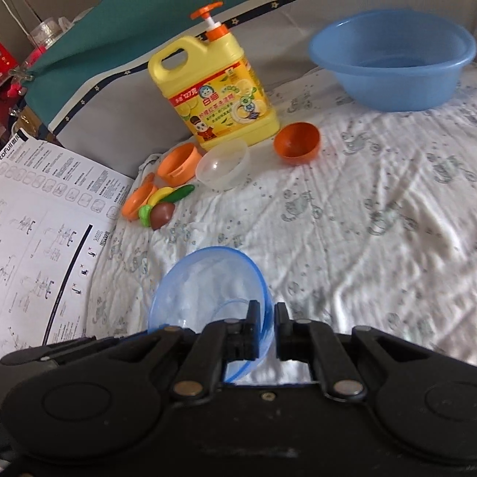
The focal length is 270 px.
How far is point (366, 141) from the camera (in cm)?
33.1
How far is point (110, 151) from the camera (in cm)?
63.9
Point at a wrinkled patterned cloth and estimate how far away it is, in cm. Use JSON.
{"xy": [414, 230], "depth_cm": 23.6}
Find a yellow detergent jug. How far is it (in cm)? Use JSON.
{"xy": [215, 90], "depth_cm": 36.6}
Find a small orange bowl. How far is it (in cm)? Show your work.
Location: (296, 143)
Endpoints: (274, 148), (320, 139)
Apparent size = √((320 − 274)² + (148 − 139)²) = 47 px
Physical size ≈ 6.3 cm
Distance = focal length × physical size / apparent size = 270 × 6.3 / 47 = 36.2 cm
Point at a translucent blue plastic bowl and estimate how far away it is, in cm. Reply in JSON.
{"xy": [212, 284], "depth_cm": 18.1}
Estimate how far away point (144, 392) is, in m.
0.051
